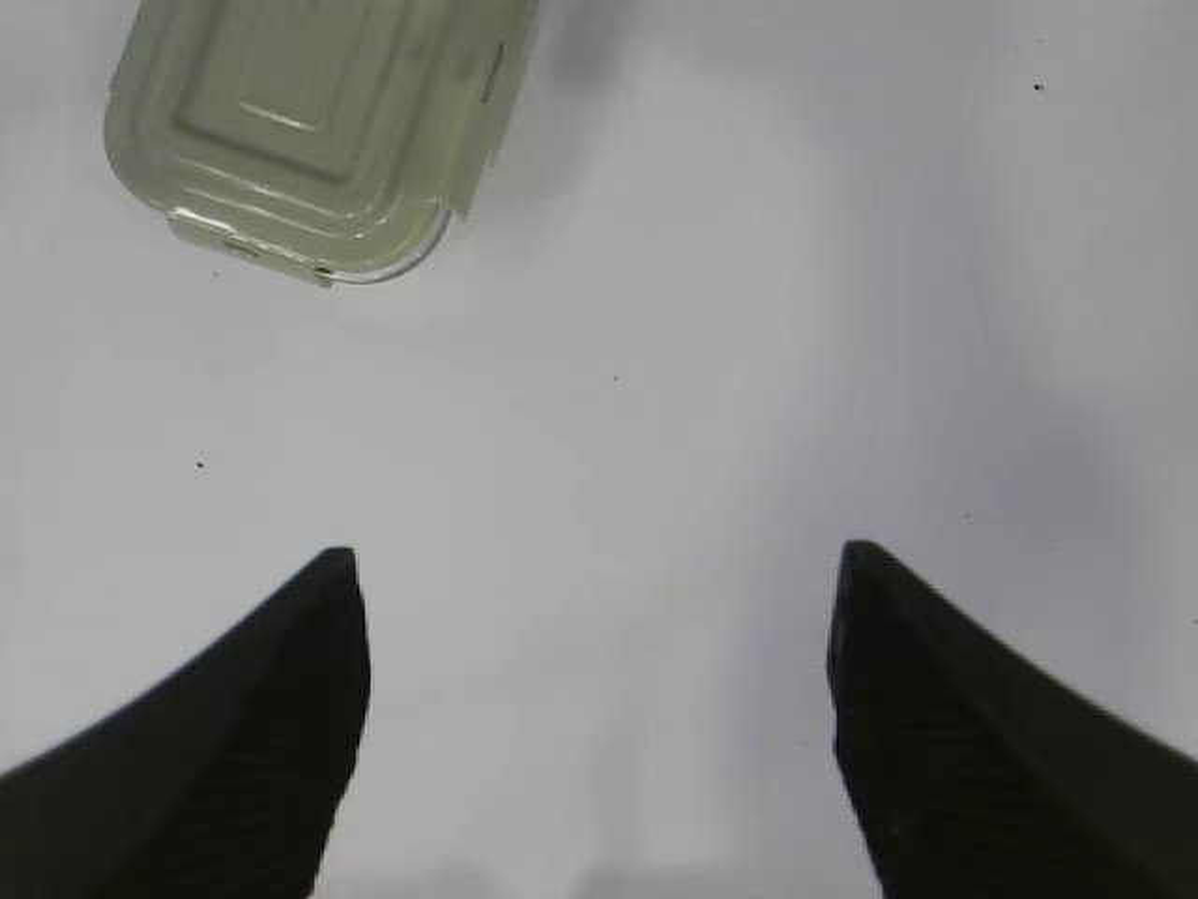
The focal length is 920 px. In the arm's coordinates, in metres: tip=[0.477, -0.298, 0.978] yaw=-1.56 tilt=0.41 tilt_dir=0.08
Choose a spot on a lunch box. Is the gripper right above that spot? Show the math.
Lunch box: pixel (309, 124)
Going straight down, the gripper lands at: (601, 480)
Offset right in the picture: about -0.082 m
Offset up in the picture: about 0.106 m
Picture right, in the arm's axes = (cos(yaw), sin(yaw)) = (cos(-1.56), sin(-1.56)) = (0.011, -1.000)
Picture up, in the arm's axes = (-sin(yaw), cos(yaw)) = (1.000, 0.011)
Move = offset right * picture right + offset up * picture up = -0.082 * (0.011, -1.000) + 0.106 * (1.000, 0.011) = (0.105, 0.083) m
Target = tip + move = (0.477, -0.298) + (0.105, 0.083) = (0.582, -0.215) m
Distance to move = sqrt(0.105^2 + 0.083^2) = 0.134 m
Lined up (within 0.02 m)? 0.134 >= 0.02, so no
